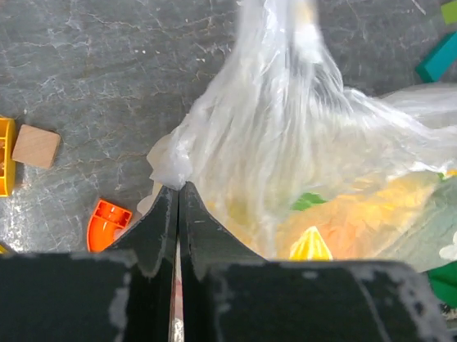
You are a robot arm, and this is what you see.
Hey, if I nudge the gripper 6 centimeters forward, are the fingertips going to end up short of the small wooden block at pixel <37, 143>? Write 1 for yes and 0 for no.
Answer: 1
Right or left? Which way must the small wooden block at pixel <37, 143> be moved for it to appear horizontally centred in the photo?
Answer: Right.
